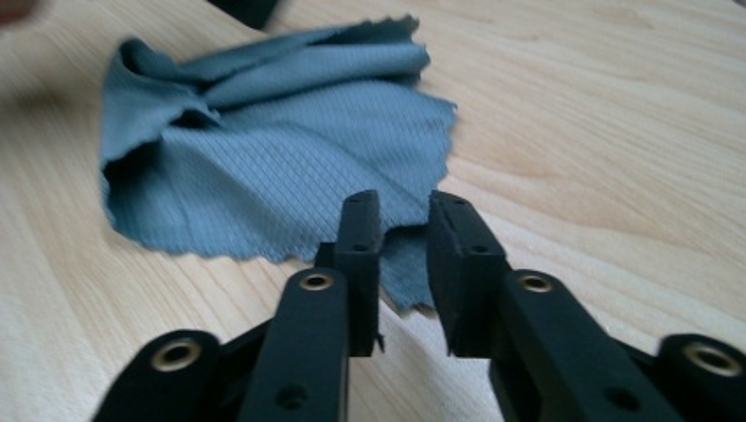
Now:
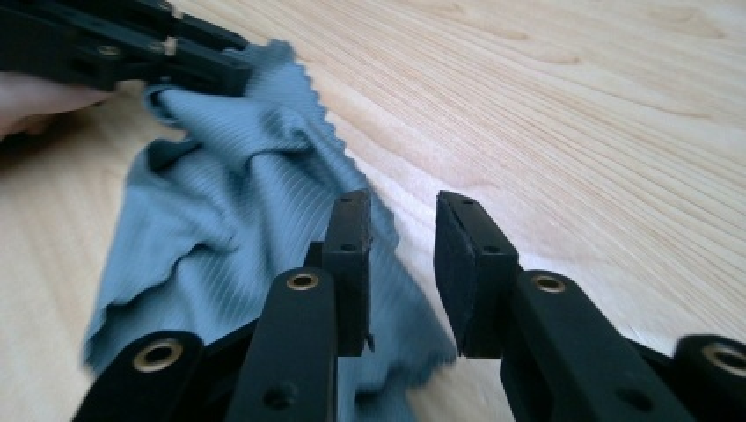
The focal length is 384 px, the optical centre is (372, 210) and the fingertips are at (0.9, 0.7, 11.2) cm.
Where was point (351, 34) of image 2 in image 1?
[337, 14]
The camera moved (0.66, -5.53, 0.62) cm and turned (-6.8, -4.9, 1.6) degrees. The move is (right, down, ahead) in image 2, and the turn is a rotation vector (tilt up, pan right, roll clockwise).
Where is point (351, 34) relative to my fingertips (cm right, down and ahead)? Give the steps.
Same point in image 1: (337, 14)
Lens distortion: small
Corrected for the turn = (337, 14) rotated by (6.8, 4.9, -1.6) degrees = (362, -46)
Parallax in y = -46 - 34 = -80 px
Pixels from centre = -46 - 210 = -256 px
Depth = (focal length × move down - pixels from centre × move ahead) / parallax = (384 × (-5.53) - (-256) × 0.62) / (-80) = (-2123.52 - (-158.72)) / (-80) = -1964.8 / (-80) = 24.6 cm
Right of the camera = (x - centre x) × depth / focal length = (351 - 372) × 24.6 / 384 = -1.3 cm
Down from the camera = (y - centre y) × depth / focal length = (34 - 210) × 24.6 / 384 = -11.3 cm
From the fingertips = (right, down, depth) - fingertips = (-1.3, -11.3, 24.6) - (0.9, 0.7, 11.2) = (-2.2, -12.0, 13.4) cm
Would the fingertips close on that exact spot? no
